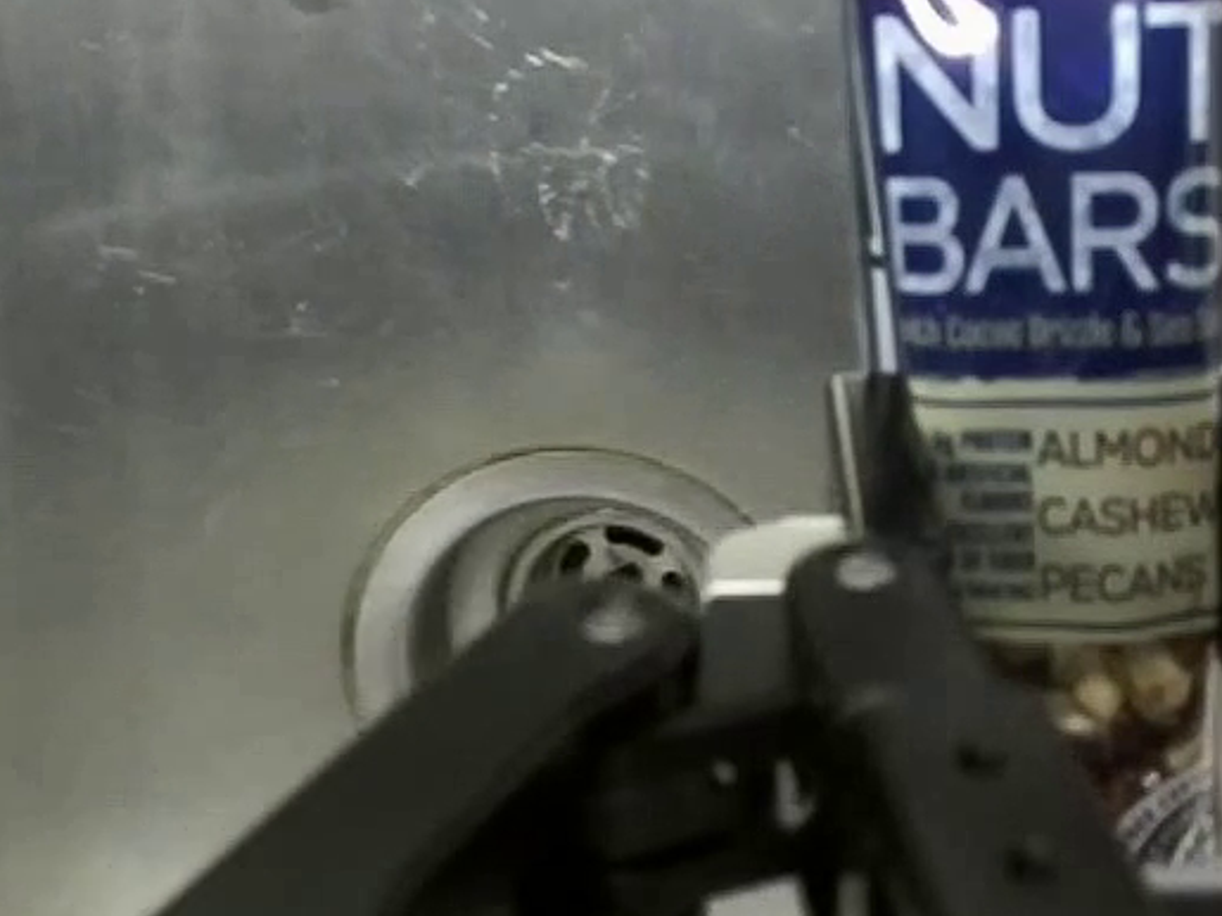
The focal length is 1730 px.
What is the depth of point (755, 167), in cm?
36.5
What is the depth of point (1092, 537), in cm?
15.0
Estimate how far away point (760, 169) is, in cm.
36.5
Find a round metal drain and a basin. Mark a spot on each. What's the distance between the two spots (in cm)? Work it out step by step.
Round metal drain: pixel (544, 516), depth ≈ 40.0 cm
Basin: pixel (27, 100), depth ≈ 37.3 cm
Difference in the image plane ≈ 14.3 cm
Depth difference = 40.0 - 37.3 = 2.7 cm
Distance = sqrt(difference in the image plane^2 + depth difference^2) = sqrt(14.3^2 + 2.7^2) = 14.6 cm
